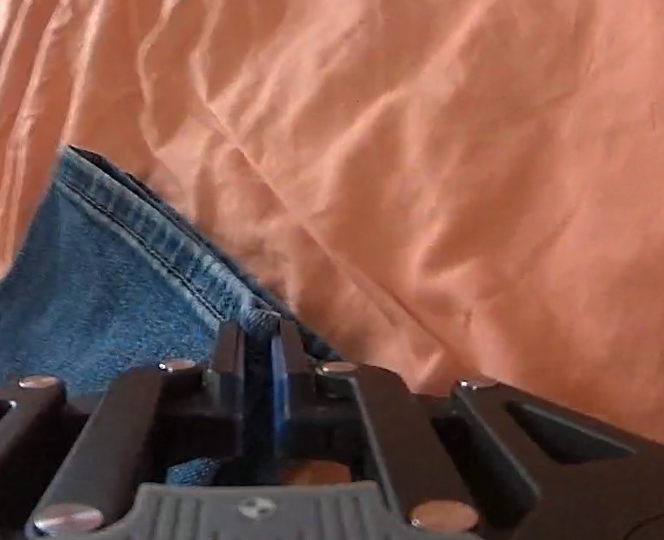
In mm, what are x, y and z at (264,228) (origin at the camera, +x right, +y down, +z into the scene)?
(-24, -15, 228)

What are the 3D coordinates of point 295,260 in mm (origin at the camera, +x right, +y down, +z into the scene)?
(-12, -3, 215)

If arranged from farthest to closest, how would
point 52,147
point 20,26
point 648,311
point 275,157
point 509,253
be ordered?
point 20,26
point 52,147
point 275,157
point 509,253
point 648,311

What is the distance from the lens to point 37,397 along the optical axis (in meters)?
0.079

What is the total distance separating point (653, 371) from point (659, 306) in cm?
1.7

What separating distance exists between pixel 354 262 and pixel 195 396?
113 millimetres

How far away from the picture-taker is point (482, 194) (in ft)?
0.628

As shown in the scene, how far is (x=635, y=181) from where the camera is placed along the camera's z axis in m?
0.166

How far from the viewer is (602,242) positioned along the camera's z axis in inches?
6.57

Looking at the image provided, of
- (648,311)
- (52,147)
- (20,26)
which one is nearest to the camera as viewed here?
(648,311)

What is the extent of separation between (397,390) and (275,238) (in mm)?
138

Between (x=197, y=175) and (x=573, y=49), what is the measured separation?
155 mm

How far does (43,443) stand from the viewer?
0.246 ft

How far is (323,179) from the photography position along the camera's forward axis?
22.2 cm

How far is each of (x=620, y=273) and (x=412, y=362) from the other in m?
0.063

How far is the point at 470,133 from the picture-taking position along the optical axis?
20.0 centimetres

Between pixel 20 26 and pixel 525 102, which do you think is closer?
pixel 525 102

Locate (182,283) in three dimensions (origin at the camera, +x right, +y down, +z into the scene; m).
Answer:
(-0.048, 0.005, 0.204)

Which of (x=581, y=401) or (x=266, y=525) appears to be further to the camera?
(x=581, y=401)

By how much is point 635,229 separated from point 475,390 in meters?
0.098

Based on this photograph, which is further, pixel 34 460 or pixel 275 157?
pixel 275 157

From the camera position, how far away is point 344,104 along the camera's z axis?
0.231m

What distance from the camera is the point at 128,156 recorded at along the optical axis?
283 millimetres
